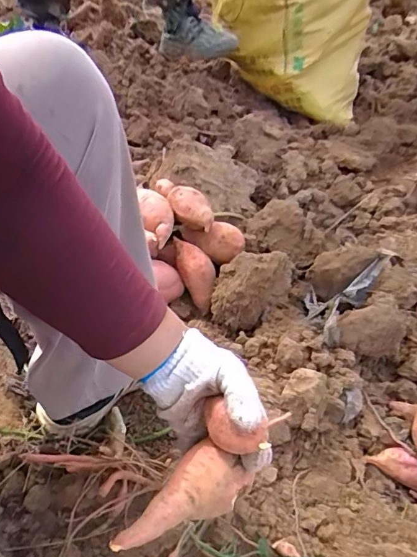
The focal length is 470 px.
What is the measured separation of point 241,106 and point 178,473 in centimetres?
122.6

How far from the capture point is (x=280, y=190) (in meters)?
1.121

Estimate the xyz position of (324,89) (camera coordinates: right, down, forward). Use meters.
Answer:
(0.275, -0.458, 1.284)

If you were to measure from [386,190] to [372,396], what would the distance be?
54.6cm

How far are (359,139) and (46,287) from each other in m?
1.042

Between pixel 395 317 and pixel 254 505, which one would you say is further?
pixel 395 317

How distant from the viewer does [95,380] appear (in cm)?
60.3

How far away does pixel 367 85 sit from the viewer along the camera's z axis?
4.632ft

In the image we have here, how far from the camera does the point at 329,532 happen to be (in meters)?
0.565

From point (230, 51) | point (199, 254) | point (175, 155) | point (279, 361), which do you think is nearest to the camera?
point (279, 361)

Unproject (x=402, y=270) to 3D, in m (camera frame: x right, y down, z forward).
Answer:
(0.366, -0.008, 0.981)

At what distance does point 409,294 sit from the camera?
2.915 ft

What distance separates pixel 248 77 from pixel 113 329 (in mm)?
1147

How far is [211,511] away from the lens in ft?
1.257

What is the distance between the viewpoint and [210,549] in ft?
1.691

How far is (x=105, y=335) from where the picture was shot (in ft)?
1.287

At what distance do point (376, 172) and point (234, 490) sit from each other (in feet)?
3.158

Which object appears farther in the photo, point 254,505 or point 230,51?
point 230,51

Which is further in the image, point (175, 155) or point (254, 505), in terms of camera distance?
point (175, 155)

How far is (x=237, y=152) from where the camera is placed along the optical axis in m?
1.166

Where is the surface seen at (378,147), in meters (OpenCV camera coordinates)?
(0.388, -0.297, 1.219)

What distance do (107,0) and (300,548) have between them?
168.7 centimetres

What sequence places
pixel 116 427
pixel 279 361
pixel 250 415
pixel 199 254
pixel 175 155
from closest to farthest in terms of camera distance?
pixel 250 415 < pixel 116 427 < pixel 279 361 < pixel 199 254 < pixel 175 155
